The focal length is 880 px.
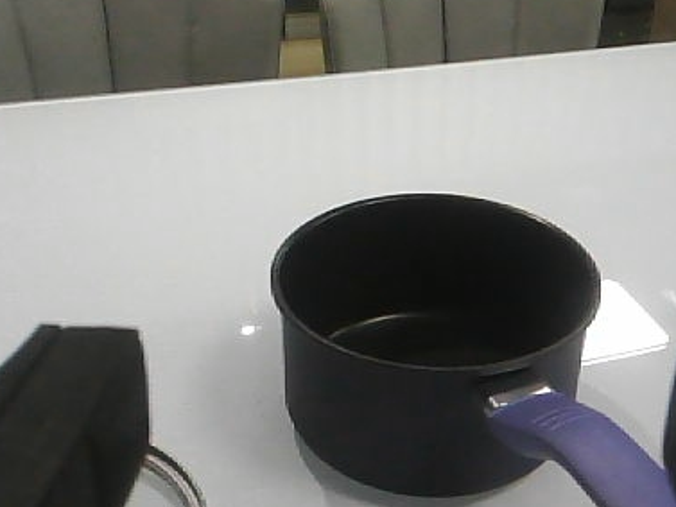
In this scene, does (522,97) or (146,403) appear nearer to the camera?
(146,403)

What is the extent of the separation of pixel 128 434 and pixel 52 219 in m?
0.617

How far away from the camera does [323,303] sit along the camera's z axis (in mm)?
524

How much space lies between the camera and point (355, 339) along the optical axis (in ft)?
1.776

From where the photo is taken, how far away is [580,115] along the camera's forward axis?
86.0 centimetres

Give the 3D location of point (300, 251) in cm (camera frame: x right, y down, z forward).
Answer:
(-2.0, -0.1, 48.5)

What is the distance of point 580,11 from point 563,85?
0.486m

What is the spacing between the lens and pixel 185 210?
0.696 metres

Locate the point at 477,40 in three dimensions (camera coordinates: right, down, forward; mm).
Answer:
(230, -352, 1420)

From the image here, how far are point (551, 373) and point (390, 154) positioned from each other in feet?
1.346

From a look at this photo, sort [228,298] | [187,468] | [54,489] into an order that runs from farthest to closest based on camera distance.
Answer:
[228,298]
[187,468]
[54,489]

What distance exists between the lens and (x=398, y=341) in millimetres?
541

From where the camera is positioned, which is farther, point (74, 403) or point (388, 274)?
point (388, 274)

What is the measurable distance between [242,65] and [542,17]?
0.491 meters

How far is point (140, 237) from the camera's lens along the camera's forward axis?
0.662 meters

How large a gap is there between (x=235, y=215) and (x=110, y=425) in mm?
594

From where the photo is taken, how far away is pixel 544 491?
434 mm

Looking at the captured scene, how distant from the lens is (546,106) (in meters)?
0.879

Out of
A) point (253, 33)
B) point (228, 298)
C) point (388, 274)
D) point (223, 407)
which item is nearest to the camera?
point (223, 407)

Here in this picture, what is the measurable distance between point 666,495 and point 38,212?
534 mm

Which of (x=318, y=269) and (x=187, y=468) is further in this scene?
(x=318, y=269)

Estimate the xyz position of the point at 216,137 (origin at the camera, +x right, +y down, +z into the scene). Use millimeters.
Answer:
(-112, -108, 817)

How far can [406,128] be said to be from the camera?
32.91 inches
